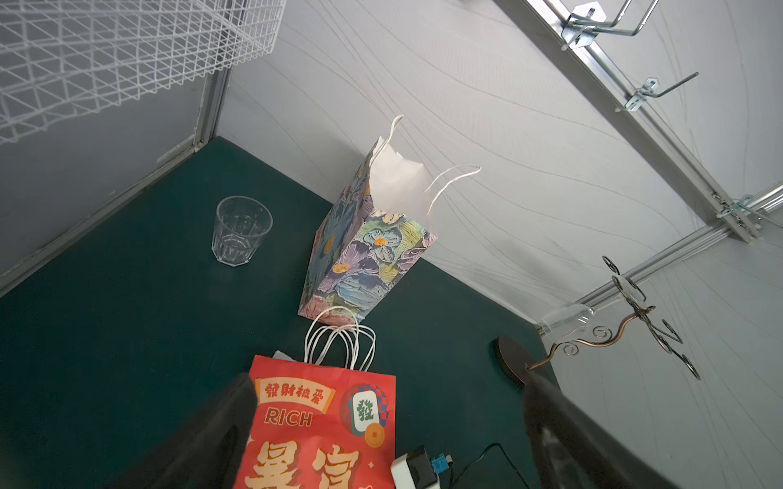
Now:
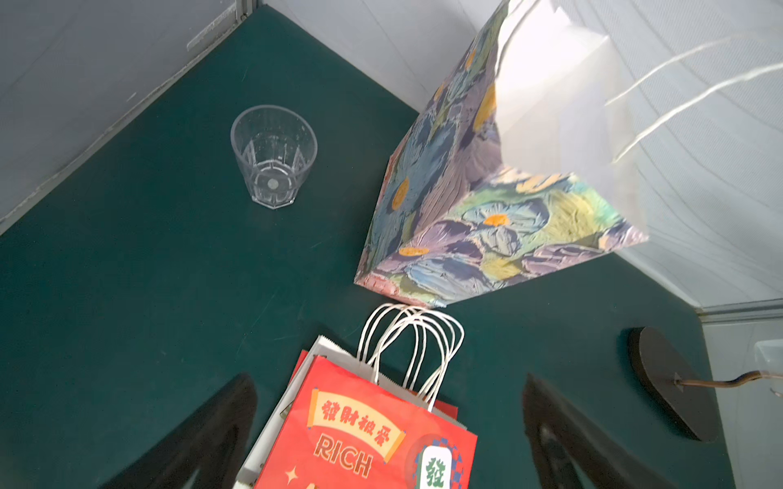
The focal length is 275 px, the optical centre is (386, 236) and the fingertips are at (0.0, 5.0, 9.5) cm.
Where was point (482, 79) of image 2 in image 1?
[365, 180]
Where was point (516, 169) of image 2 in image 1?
[379, 210]
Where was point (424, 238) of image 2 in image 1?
[346, 255]
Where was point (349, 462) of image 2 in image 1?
[294, 421]
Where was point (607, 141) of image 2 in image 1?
[425, 206]
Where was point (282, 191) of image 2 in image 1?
[240, 254]
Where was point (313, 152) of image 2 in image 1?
[269, 223]
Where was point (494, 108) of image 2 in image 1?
[369, 189]
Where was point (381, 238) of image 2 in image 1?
[318, 274]
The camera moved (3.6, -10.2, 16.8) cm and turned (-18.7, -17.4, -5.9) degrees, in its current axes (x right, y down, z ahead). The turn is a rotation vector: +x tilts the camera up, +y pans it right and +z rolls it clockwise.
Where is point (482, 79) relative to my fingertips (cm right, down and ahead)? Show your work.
Same point in image 1: (365, 180)
Lens distortion: small, but non-square pixels can throw off triangulation
Estimated depth ≈ 18.4 cm
Right of the camera ≈ 6.4 cm
Down from the camera ≈ -9.9 cm
From the fingertips = (right, down, depth) - fingertips = (6.4, -9.9, 18.4) - (0.0, 5.0, 9.5) = (6.4, -14.9, 8.9) cm
Between the fingers? no
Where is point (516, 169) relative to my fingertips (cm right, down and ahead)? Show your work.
Same point in image 1: (379, 210)
Lens distortion: small
Without the rotation = (379, 210) rotated by (18.7, 17.4, 5.9) degrees = (477, 113)
Parallax in y = 113 - 169 = -56 px
Pixels from centre = 113 - 236 = -123 px
Depth = (focal length × move down - pixels from centre × move ahead) / parallax = (275 × (-10.2) - (-123) × 16.8) / (-56) = (-2805 - (-2066.4)) / (-56) = -738.6 / (-56) = 13.2 cm
Right of the camera ≈ 6.2 cm
Down from the camera ≈ -2.9 cm
From the fingertips = (right, down, depth) - fingertips = (6.2, -2.9, 13.2) - (0.0, 5.0, 9.5) = (6.2, -7.9, 3.7) cm
Between the fingers? no
